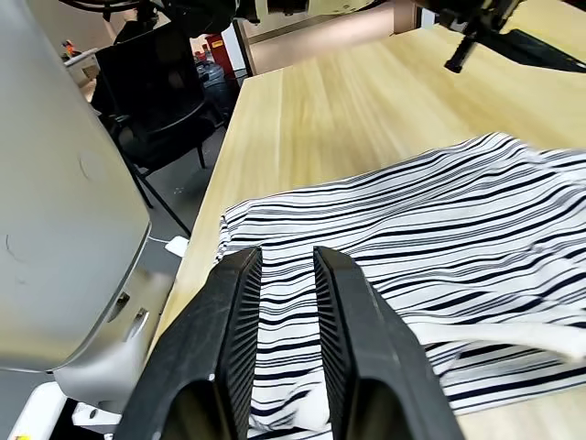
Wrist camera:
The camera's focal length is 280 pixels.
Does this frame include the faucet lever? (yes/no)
No.

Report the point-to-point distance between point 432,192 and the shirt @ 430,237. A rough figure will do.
Just about 6 cm.

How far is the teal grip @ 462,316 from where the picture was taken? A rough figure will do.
I can't answer that: there isn't a teal grip in the photo.

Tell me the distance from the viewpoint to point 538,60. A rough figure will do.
Maybe 18 cm.

